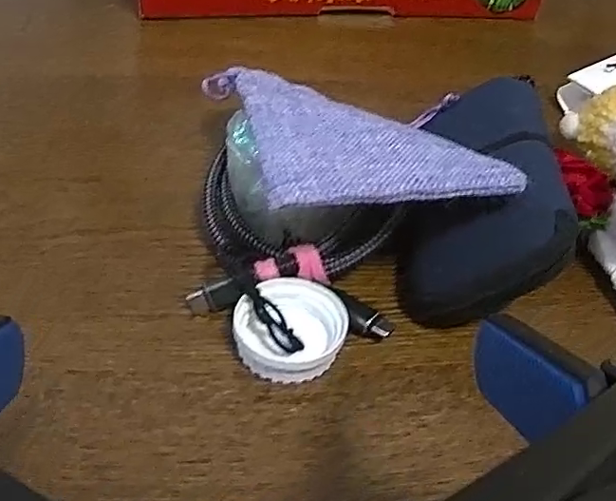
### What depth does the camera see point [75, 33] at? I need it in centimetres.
Around 45.0 centimetres

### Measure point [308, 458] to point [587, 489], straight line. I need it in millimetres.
Around 162 millimetres

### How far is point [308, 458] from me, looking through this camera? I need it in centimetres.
Around 22.8 centimetres

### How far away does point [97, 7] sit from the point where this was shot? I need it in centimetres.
Around 48.7 centimetres

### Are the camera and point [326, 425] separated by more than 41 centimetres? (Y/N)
N

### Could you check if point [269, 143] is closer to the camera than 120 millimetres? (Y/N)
N

